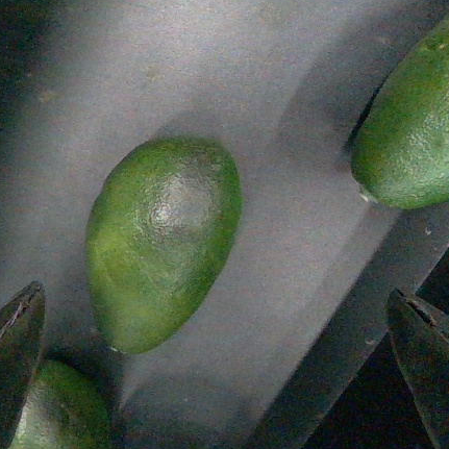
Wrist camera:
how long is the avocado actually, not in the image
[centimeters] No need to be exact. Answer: 9 cm
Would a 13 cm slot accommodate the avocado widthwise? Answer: yes
